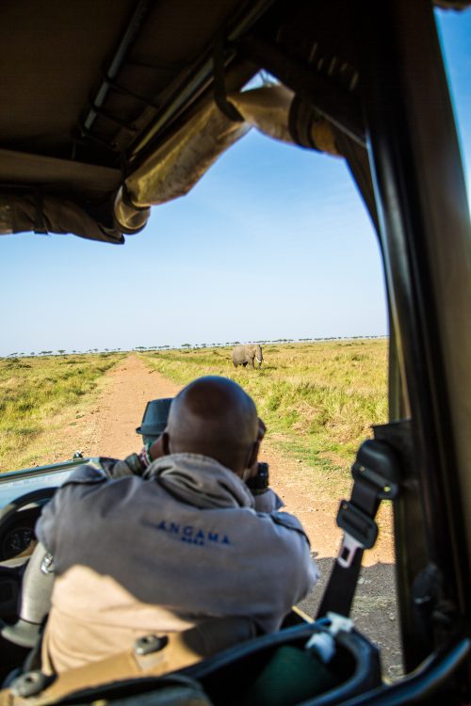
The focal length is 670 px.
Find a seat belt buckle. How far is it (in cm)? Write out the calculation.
Position in the image: (354, 532)
Endpoints: (350, 565), (355, 505)
Apparent size = √((355 - 350)² + (565 - 505)²) = 60 px
Real size ≈ 8.2 cm
Distance = focal length · real size / apparent size = 670 · 8.2 / 60 = 91.6 cm
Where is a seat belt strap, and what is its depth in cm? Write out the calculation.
Position in the image: (360, 521)
Endpoints: (333, 612), (382, 442)
Apparent size = √((382 - 333)² + (612 - 442)²) = 177 px
Real size ≈ 23.9 cm
Distance = focal length · real size / apparent size = 670 · 23.9 / 177 = 90.5 cm
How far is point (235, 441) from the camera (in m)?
0.923
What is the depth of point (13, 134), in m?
1.287
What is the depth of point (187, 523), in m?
0.843
